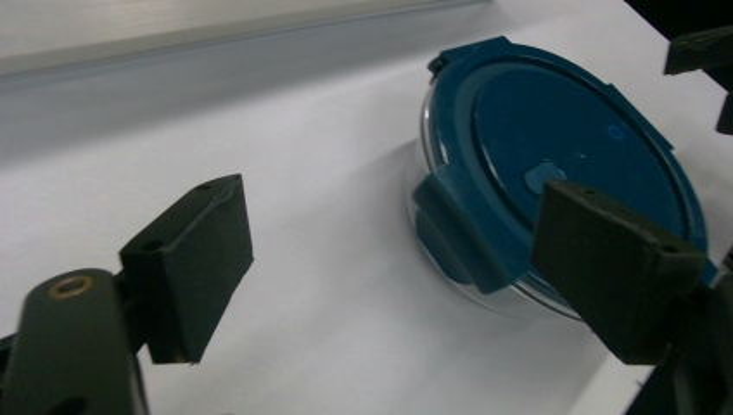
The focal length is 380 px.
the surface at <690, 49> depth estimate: 24.2 centimetres
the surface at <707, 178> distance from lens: 33.4 centimetres
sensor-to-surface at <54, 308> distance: 6.2 centimetres
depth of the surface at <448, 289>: 20.0 centimetres
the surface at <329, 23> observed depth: 26.4 centimetres
